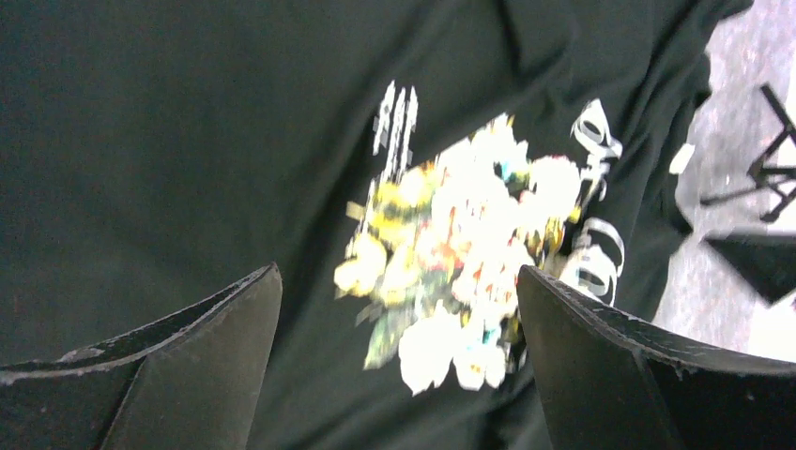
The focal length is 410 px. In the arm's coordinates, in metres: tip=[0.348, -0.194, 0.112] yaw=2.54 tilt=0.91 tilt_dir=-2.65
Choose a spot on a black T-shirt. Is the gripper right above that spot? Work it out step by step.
Black T-shirt: at (238, 135)
Spot straight below the gripper: (314, 243)
Gap right in the image ≈ -0.039 m
Gap up in the image ≈ 0.060 m
Image right, in the arm's axes = (cos(yaw), sin(yaw)) = (cos(2.54), sin(2.54)) = (-0.824, 0.566)
Image up, in the arm's axes = (-sin(yaw), cos(yaw)) = (-0.566, -0.824)
Move = gap right × image right + gap up × image up = -0.039 × (-0.824, 0.566) + 0.060 × (-0.566, -0.824) = (-0.002, -0.072) m
Goal = tip + move = (0.348, -0.194) + (-0.002, -0.072) = (0.346, -0.266) m
Length of the move = √((-0.002)² + (-0.072)²) = 0.072 m
Lined up (within 0.02 m)? 0.072 ≥ 0.02, so no
